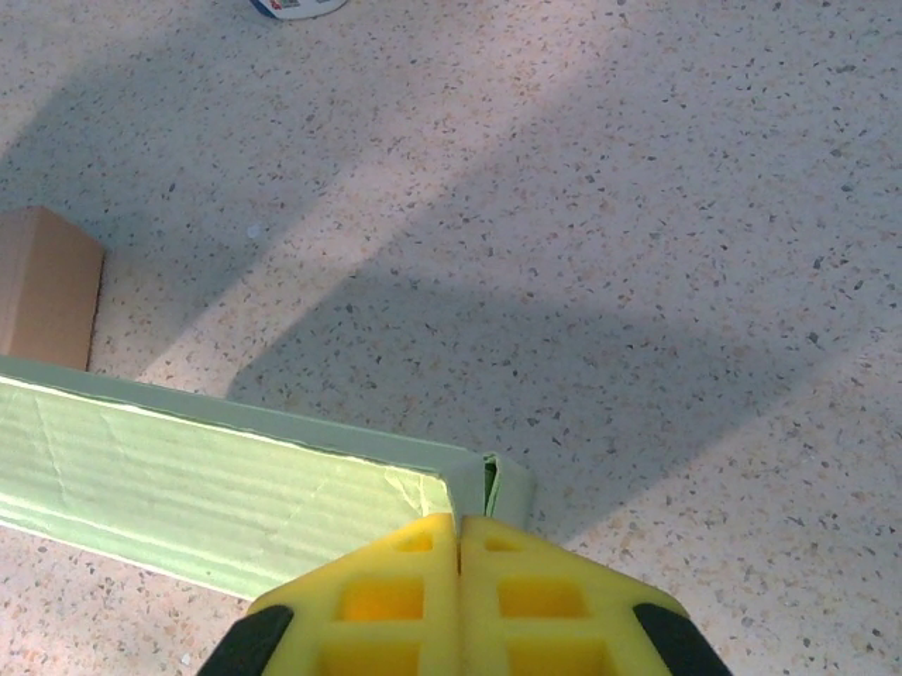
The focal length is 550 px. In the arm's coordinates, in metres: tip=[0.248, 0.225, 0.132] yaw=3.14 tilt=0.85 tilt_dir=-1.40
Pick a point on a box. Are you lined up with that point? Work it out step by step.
Box: at (233, 499)
Where the gripper would land, going straight down: (526, 554)
Error right in the image ~ -0.055 m
Error up in the image ~ 0.011 m
Image right, in the arm's axes = (cos(yaw), sin(yaw)) = (cos(3.14), sin(3.14)) = (-1.000, 0.002)
Image up, in the arm's axes = (-sin(yaw), cos(yaw)) = (-0.002, -1.000)
Move = error right * image right + error up * image up = -0.055 * (-1.000, 0.002) + 0.011 * (-0.002, -1.000) = (0.055, -0.011) m
Target = tip + move = (0.248, 0.225) + (0.055, -0.011) = (0.303, 0.214) m
Length of the move = sqrt(0.055**2 + (-0.011)**2) = 0.056 m
Lined up (within 0.02 m)? 0.056 >= 0.02, so no
